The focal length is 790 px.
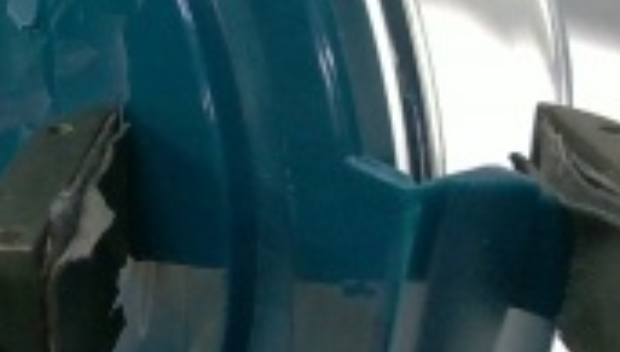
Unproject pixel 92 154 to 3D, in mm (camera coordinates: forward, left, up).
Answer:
(82, 23, 2)

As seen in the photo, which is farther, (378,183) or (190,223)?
(190,223)

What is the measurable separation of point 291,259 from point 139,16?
3.4cm

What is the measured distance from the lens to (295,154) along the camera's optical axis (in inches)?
2.97

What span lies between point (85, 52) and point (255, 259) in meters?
0.039

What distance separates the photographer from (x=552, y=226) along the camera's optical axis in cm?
8.3

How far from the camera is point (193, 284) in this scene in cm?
9.0

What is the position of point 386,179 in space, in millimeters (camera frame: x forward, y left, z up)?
(68, -6, 0)

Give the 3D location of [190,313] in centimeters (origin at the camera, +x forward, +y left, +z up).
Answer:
(9.3, 1.4, -1.6)

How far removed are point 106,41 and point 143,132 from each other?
0.51 inches

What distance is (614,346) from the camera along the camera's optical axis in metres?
0.079

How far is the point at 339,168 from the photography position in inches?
2.81

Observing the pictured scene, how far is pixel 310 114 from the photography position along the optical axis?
0.240 feet

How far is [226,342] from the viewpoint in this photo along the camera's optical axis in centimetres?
8.8

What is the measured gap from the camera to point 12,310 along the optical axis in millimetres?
64

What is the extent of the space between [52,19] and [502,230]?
7.0cm

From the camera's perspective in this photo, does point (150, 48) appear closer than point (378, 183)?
No

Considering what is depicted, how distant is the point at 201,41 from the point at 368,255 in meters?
0.029

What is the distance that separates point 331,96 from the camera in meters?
0.071

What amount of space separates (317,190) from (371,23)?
16 millimetres
